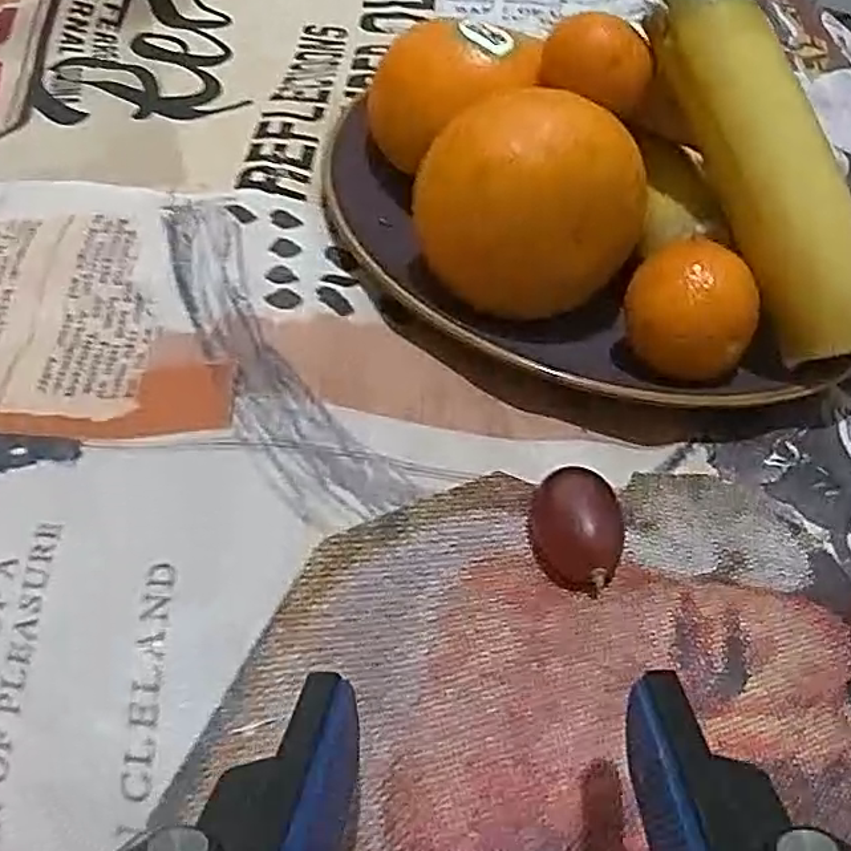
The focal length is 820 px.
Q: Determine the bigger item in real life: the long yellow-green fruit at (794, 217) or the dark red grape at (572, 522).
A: the long yellow-green fruit
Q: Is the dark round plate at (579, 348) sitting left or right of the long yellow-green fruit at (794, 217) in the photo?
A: left
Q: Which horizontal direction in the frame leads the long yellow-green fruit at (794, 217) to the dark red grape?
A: left
